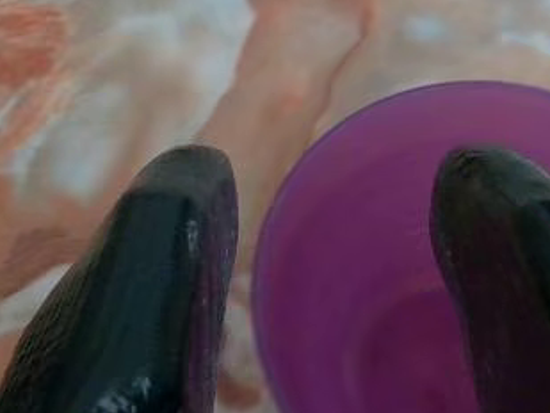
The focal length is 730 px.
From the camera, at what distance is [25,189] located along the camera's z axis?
0.238 meters

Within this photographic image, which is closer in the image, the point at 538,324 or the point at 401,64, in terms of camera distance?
the point at 538,324

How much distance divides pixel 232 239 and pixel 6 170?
16.9 cm

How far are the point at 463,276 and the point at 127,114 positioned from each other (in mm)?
174

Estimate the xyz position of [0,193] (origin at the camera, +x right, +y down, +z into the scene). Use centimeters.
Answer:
(-8.9, -0.4, 23.9)

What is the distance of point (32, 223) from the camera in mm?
232

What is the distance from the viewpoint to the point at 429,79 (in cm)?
23.0

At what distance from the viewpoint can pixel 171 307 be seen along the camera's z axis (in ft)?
0.223

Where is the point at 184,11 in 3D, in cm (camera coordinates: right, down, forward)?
(-3.3, -7.1, 25.9)

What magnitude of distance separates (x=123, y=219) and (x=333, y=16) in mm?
190

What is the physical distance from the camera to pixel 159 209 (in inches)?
2.88

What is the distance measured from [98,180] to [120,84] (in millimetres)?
37

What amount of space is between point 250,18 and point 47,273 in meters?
0.109

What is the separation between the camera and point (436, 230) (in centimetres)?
10.4

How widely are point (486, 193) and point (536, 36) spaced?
0.556ft

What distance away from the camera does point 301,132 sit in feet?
0.752

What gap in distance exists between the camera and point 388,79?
0.233m

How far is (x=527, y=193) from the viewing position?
76 millimetres

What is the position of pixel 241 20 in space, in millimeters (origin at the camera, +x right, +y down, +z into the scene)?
(-12, -66, 253)

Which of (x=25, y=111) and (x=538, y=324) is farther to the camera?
(x=25, y=111)

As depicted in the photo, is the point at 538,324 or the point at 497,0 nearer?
the point at 538,324
